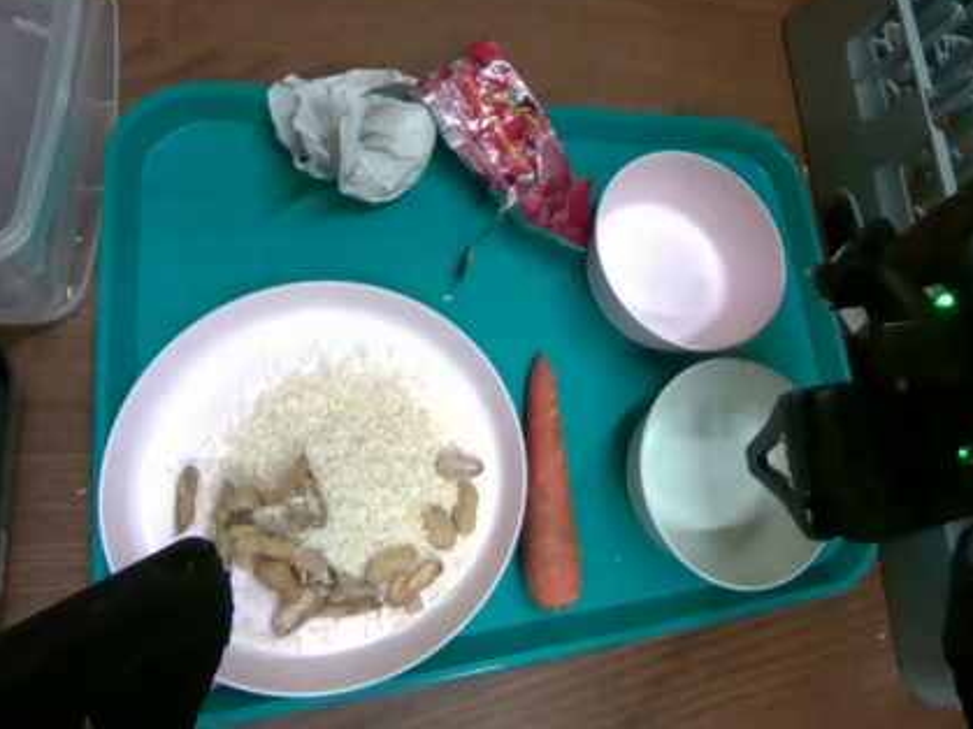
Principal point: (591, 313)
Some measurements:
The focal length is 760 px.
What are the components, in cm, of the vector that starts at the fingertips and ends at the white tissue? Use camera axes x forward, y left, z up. (29.6, 11.9, 12.6)
